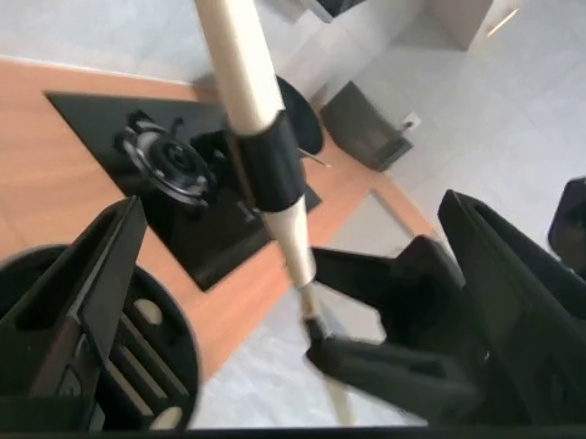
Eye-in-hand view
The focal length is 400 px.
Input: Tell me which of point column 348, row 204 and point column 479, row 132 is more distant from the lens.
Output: point column 479, row 132
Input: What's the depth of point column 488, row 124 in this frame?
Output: about 2.06 meters
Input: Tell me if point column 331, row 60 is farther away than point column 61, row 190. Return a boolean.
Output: true
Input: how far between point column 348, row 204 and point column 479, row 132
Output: about 1.10 meters
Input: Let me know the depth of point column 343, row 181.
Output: about 1.51 meters
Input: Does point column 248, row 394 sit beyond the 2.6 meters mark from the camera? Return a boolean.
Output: false
